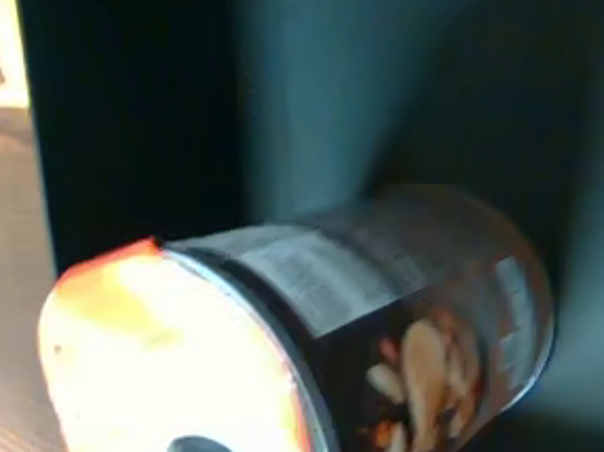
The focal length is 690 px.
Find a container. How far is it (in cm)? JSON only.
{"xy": [284, 362], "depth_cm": 9.9}
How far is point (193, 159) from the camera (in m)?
0.209
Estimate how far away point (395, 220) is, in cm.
14.8
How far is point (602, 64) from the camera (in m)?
0.150
